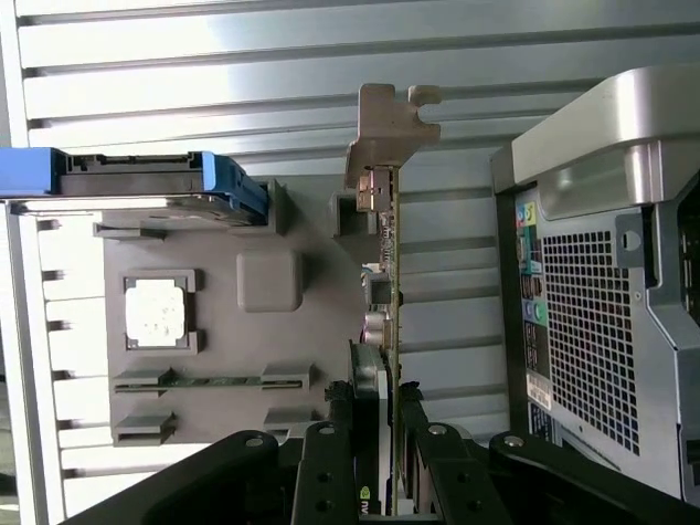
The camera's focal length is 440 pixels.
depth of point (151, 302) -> 322 millimetres
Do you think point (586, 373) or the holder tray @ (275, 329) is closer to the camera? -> point (586, 373)
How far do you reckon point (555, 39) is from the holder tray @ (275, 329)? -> 322 millimetres
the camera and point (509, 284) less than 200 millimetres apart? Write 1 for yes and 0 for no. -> 0
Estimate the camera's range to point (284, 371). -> 326 millimetres
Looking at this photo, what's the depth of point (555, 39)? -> 347 millimetres
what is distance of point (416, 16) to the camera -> 345 millimetres
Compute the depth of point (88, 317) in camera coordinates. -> 344 millimetres
